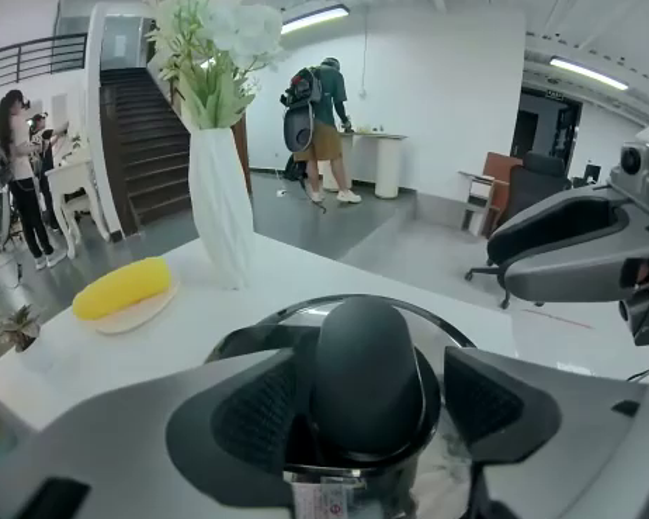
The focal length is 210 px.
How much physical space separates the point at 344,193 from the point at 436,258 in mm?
1195

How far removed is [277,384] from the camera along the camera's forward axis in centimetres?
9.0

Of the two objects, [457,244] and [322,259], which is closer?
[322,259]

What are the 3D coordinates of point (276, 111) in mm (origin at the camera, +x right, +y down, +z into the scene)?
(-944, -2546, 3283)

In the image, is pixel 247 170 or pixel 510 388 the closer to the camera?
pixel 510 388

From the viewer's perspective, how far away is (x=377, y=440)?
0.07m

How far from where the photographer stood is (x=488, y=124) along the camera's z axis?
1682 mm

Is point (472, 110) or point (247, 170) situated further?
point (247, 170)

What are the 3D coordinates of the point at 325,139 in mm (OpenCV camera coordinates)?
(-27, -1176, 1932)

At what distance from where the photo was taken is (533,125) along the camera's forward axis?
2816 mm

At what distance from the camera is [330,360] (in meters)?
0.09

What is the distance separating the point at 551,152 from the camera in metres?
2.79

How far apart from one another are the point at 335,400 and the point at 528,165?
82.54 inches

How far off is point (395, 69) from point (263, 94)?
2.44 metres

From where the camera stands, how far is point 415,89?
197.6 cm

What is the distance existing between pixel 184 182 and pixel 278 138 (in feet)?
6.29

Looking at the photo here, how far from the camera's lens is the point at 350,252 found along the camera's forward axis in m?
1.41
